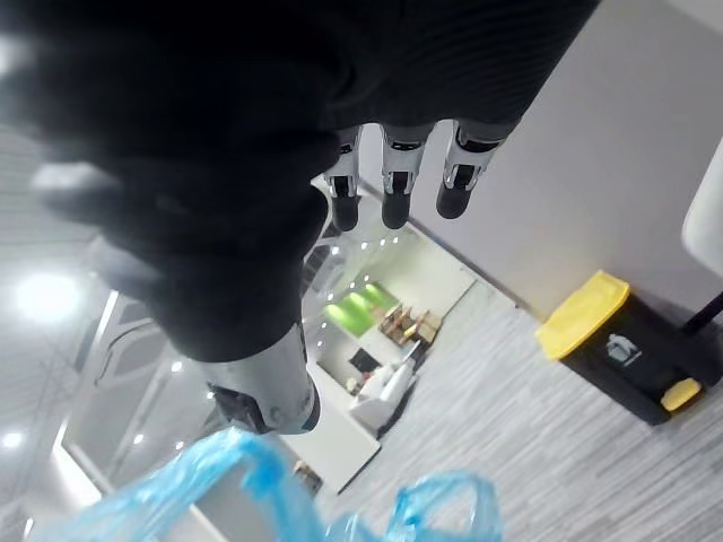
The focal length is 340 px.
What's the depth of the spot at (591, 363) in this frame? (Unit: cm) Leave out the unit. 116.2
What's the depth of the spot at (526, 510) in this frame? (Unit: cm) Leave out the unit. 138.3
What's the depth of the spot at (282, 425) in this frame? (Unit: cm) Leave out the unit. 10.0
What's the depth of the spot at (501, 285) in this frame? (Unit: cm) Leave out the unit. 152.6
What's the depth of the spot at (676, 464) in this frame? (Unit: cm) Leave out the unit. 98.0
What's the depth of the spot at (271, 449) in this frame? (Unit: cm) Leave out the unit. 17.1
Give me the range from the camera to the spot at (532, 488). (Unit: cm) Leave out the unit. 145.0
